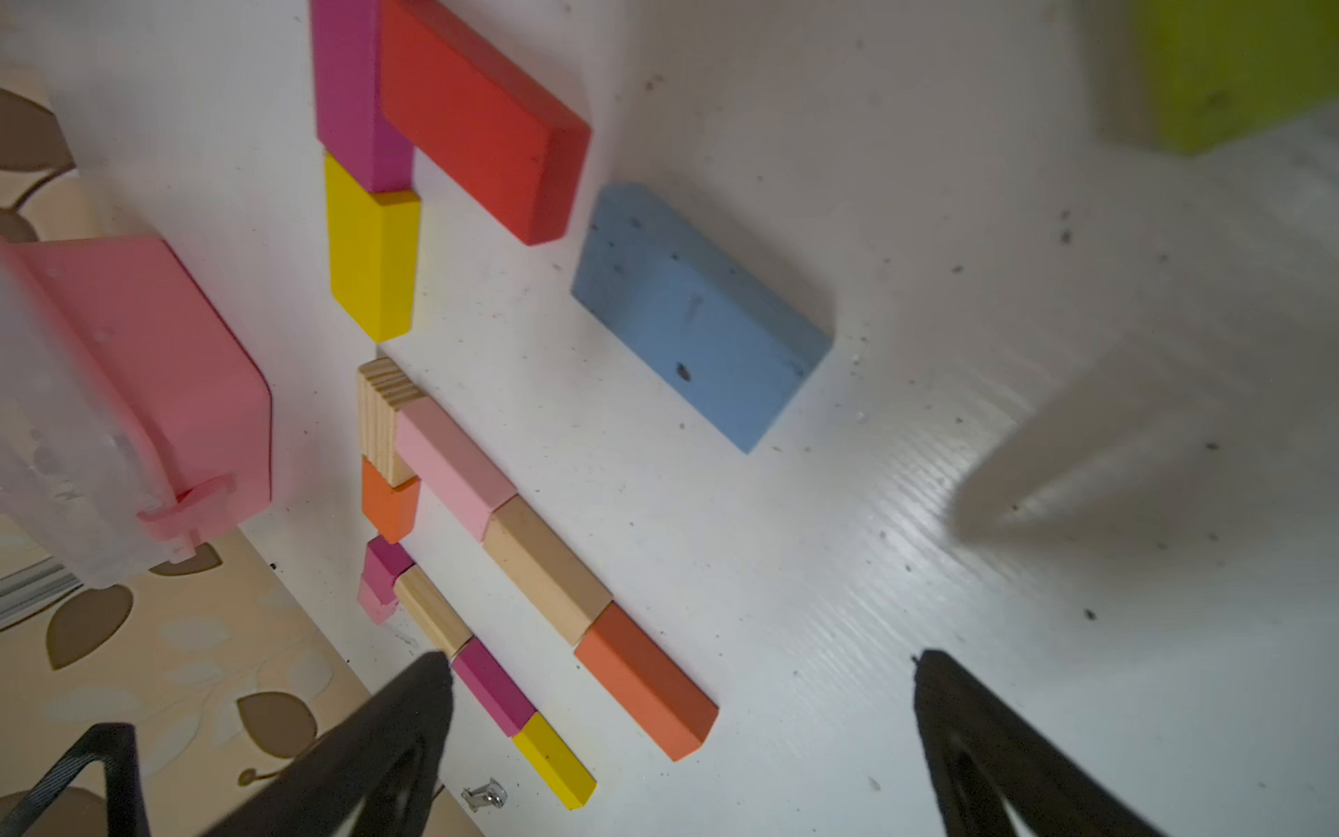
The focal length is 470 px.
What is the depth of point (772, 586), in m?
0.14
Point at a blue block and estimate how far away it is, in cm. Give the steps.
Location: (722, 338)
Endpoints: (589, 232), (790, 397)
Apparent span = √((790 - 589)² + (397 - 232)²) = 260 px
Real span ≈ 6.0 cm
Distance = focal length · real span / apparent span = 470 · 6.0 / 260 = 10.8 cm
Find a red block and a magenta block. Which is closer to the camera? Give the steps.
Red block: pixel (495, 129), depth ≈ 11.8 cm
Magenta block: pixel (476, 667), depth ≈ 29.9 cm
Depths: 11.8 < 29.9
Answer: red block
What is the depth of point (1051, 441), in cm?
9.2
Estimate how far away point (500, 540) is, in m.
0.20
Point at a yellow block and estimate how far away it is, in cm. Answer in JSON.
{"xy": [374, 222], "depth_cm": 16.1}
